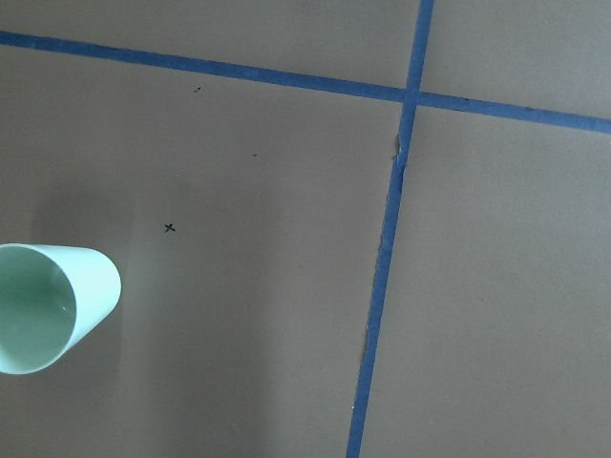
Measured from the camera, pixel (487,223) is 33.4 centimetres away.
Pixel (56,351) has a depth from the camera of 27.0 centimetres.
In camera coordinates, pixel (120,379) has a depth of 34.2 centimetres.
The distance between the camera and pixel (270,19) comes out to 32.9 centimetres.
Pixel (528,416) lies at roughly 34.1 centimetres from the camera.
Pixel (402,82) is at a depth of 33.0 centimetres.
From the lens, pixel (179,140) is about 33.3 centimetres away.
The real-world distance between pixel (56,351) and pixel (402,82) is approximately 29.7 centimetres.
